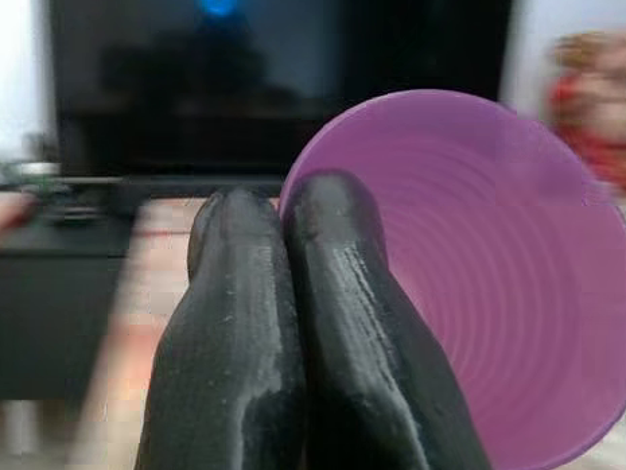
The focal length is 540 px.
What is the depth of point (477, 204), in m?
0.14
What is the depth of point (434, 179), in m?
0.14
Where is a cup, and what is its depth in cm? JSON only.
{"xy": [492, 292], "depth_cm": 13.7}
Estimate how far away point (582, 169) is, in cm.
11.9
